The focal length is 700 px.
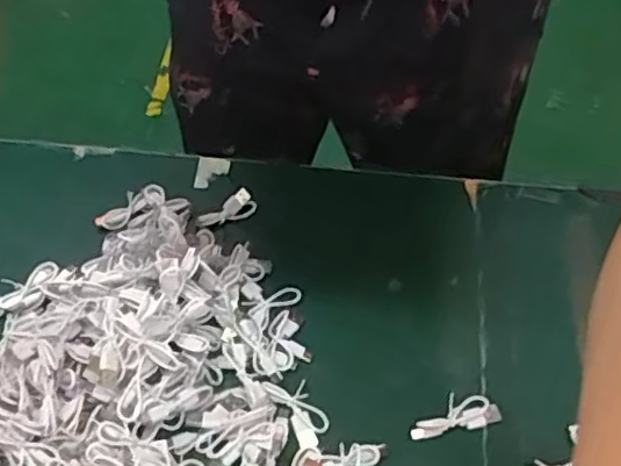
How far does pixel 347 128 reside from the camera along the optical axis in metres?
0.78

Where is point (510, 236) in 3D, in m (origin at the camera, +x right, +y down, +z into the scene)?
(0.167, 0.004, 0.625)

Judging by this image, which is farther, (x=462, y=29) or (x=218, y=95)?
(x=218, y=95)

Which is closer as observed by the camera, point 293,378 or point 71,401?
point 71,401

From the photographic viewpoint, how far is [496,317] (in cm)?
57.4

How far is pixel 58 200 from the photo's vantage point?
660 millimetres

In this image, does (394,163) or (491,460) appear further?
(394,163)

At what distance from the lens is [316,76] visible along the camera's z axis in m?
0.68

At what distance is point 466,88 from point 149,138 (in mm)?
1347

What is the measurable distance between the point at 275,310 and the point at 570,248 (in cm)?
25.2

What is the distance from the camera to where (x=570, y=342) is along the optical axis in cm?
55.8

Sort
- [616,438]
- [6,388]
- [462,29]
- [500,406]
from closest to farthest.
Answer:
[616,438] → [6,388] → [500,406] → [462,29]

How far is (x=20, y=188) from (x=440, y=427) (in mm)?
445

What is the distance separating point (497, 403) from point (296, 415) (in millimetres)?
146

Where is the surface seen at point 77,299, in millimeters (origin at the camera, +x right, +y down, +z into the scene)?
(-181, 51, 520)

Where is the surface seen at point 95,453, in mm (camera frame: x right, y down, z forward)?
(-146, 149, 453)

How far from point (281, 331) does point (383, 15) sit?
287 millimetres

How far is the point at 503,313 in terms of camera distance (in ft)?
1.90

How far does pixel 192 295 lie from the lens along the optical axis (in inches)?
20.49

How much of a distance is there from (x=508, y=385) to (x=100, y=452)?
30.0 cm

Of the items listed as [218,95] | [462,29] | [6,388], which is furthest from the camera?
[218,95]

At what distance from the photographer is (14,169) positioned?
26.31 inches

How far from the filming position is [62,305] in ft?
1.79
